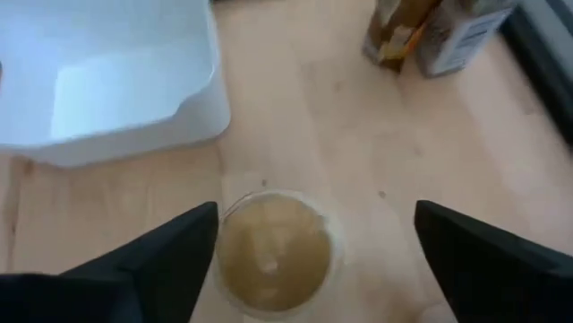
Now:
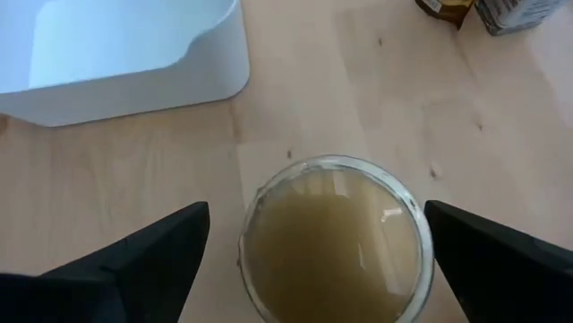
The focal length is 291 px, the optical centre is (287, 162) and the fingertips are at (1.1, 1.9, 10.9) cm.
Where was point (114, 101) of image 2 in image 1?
[121, 146]
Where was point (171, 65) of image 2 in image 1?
[166, 121]
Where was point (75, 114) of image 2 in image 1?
[90, 157]
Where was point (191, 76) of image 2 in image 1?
[182, 125]
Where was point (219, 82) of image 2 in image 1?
[206, 127]
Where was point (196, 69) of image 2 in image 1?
[186, 120]
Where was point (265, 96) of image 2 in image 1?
[244, 134]
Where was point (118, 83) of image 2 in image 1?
[125, 134]
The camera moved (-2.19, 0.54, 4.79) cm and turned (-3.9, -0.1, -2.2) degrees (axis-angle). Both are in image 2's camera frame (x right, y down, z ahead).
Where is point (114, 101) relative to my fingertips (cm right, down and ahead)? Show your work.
Match in image 1: (121, 146)
Lens distortion: small
Corrected for the turn = (121, 146) rotated by (3.9, 0.1, 2.2) degrees = (122, 120)
Parallax in y = 120 - 101 = 19 px
Pixels from centre = 120 - 162 = -42 px
Depth = (focal length * move down - pixels from centre * move ahead) / parallax = (291 * 0.54 - (-42) * 4.79) / 19 = (157.14 - (-201.18)) / 19 = 358.32 / 19 = 18.9 cm
Right of the camera = (x - centre x) * depth / focal length = (114 - 287) * 18.9 / 291 = -11.2 cm
Down from the camera = (y - centre y) * depth / focal length = (101 - 162) * 18.9 / 291 = -4.0 cm
From the fingertips = (right, down, depth) - fingertips = (-11.2, -4.0, 18.9) - (1.1, 1.9, 10.9) = (-12.3, -5.9, 8.0) cm
Would the fingertips close on that exact spot? no
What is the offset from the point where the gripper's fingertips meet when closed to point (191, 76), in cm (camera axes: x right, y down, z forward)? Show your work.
Match in image 1: (182, 125)
Lens distortion: small
Corrected for the turn = (182, 125) rotated by (3.9, 0.1, 2.2) degrees = (183, 101)
Parallax in y = 101 - 76 = 25 px
Pixels from centre = 101 - 162 = -61 px
Depth = (focal length * move down - pixels from centre * move ahead) / parallax = (291 * 0.54 - (-61) * 4.79) / 25 = (157.14 - (-292.19)) / 25 = 449.33 / 25 = 18.0 cm
Right of the camera = (x - centre x) * depth / focal length = (191 - 287) * 18.0 / 291 = -5.9 cm
Down from the camera = (y - centre y) * depth / focal length = (76 - 162) * 18.0 / 291 = -5.3 cm
From the fingertips = (right, down, depth) - fingertips = (-5.9, -5.3, 18.0) - (1.1, 1.9, 10.9) = (-7.0, -7.2, 7.1) cm
Would the fingertips close on that exact spot? no
